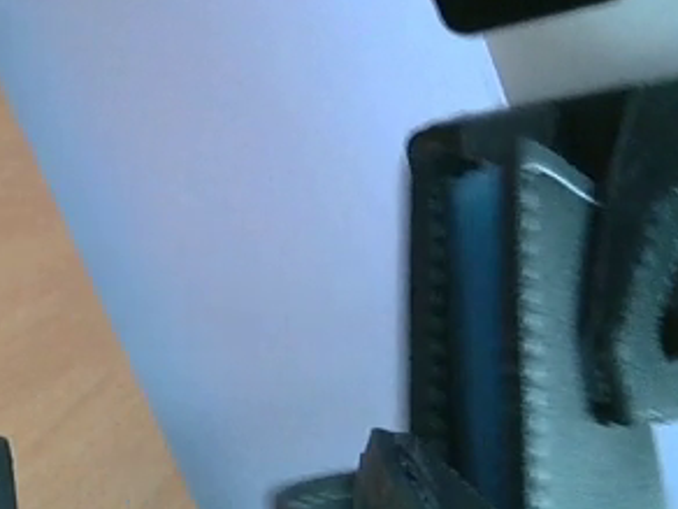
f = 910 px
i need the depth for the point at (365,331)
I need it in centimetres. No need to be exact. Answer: approximately 79 cm
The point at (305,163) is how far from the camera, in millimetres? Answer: approximately 771 mm
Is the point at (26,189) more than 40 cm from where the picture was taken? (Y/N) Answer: Y
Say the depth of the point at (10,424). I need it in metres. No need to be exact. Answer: approximately 0.62 m
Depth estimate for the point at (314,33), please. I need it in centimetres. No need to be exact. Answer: approximately 75 cm
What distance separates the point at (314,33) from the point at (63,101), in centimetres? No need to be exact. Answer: approximately 24 cm
